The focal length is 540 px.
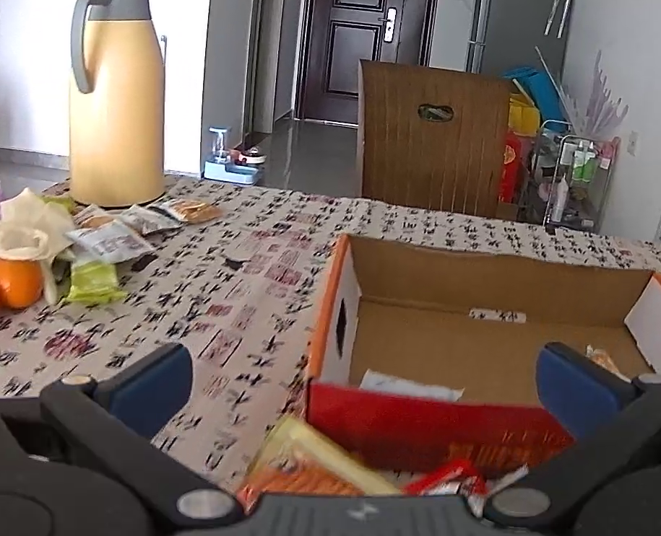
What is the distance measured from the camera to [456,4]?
4.232 metres

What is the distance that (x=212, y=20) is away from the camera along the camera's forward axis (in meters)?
2.617

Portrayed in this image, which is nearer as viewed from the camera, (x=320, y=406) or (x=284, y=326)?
(x=320, y=406)

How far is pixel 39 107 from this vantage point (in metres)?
2.884

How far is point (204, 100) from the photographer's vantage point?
9.162ft

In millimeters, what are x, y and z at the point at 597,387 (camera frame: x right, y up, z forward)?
(57, -27, 106)

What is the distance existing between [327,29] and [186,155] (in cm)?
235.6

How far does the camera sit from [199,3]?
8.277 ft

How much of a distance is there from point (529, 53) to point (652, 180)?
1.524 m

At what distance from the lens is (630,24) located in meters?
1.843

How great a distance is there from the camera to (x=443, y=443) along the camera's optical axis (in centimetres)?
31.2

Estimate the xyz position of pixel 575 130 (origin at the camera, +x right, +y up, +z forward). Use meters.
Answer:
(1.134, 0.623, 2.265)

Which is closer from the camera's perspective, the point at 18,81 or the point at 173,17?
the point at 173,17

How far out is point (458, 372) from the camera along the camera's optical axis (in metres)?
0.438

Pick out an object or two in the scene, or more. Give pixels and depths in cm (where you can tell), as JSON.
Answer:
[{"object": "white packet", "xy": [412, 387]}, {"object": "tall yellow thermos jug", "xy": [113, 94], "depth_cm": 61.9}]

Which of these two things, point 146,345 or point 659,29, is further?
point 659,29

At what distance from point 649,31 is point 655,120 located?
0.379 m

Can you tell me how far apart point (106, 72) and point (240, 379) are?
437mm
